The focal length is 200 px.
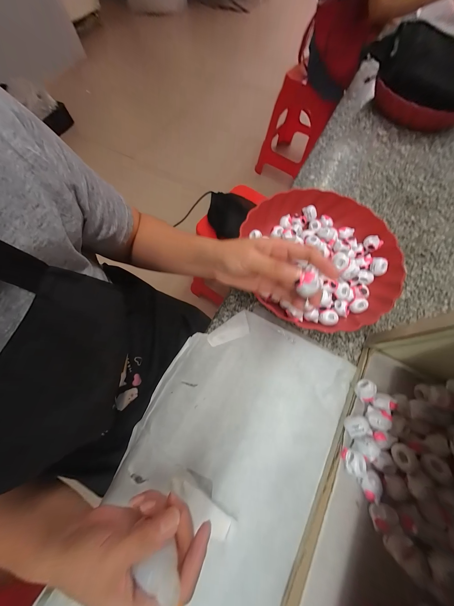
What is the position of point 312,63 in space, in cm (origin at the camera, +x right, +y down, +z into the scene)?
(43.5, -121.9, 104.3)

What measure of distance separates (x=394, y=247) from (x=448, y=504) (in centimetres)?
31.1

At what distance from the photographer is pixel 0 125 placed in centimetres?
13.0

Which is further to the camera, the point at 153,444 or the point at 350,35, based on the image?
the point at 350,35

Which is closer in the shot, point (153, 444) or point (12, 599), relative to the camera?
point (153, 444)

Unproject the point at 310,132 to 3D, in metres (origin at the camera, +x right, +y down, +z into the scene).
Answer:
(0.643, -1.309, 1.577)

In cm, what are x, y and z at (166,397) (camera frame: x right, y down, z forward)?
(-8.2, 12.9, 27.8)

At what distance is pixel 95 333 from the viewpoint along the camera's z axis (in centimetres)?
22.1

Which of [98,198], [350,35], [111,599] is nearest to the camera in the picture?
[111,599]

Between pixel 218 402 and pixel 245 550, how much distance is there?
14.9cm

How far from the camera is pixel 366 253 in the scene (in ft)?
1.119

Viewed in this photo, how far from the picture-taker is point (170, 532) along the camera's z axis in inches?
6.19

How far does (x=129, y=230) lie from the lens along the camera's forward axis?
28.3cm

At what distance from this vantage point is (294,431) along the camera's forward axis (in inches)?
10.39

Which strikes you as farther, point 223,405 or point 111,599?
point 223,405

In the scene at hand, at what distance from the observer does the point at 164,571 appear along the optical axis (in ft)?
0.480

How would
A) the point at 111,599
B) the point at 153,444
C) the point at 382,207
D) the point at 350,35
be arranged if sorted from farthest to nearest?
the point at 350,35 > the point at 382,207 > the point at 153,444 > the point at 111,599

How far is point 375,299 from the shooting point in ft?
1.001

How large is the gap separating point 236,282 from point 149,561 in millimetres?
244

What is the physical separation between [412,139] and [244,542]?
819 millimetres

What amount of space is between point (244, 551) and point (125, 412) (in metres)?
0.219

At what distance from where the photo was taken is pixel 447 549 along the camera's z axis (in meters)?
0.200

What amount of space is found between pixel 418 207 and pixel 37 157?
58.9cm
